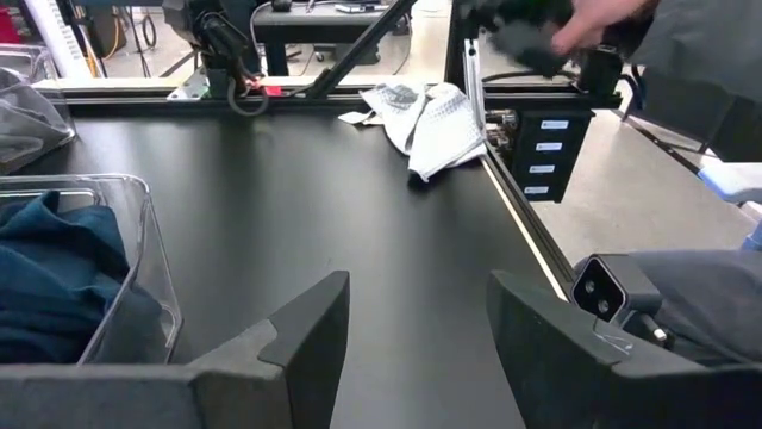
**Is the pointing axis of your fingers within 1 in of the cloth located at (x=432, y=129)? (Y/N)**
N

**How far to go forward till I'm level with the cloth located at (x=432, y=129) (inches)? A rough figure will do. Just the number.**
16

